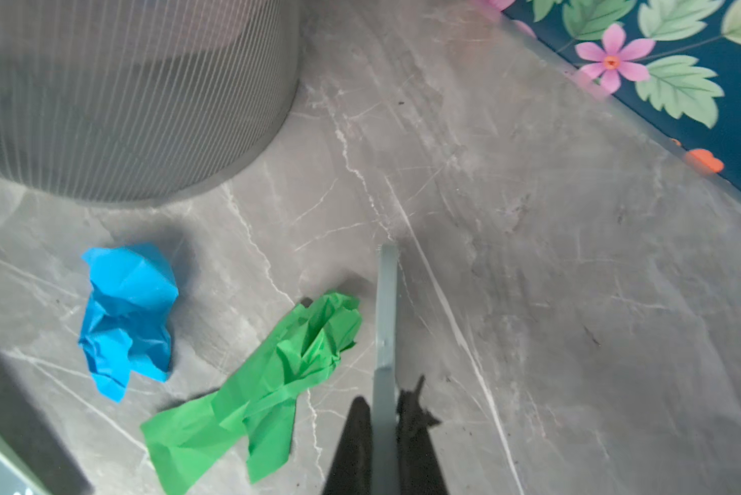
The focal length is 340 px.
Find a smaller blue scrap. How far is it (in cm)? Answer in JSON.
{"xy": [125, 339], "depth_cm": 16.6}
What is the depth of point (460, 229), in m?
0.25
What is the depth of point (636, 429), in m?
0.24
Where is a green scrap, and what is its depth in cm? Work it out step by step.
Location: (189, 435)
Edge pixels: (161, 484), (356, 334)
Size in the image = √((356 - 161)² + (484 - 334)²) = 246 px
Physical size ≈ 13.1 cm
Distance = focal length · physical size / size in the image = 340 · 13.1 / 246 = 18.1 cm
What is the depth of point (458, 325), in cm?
23.4
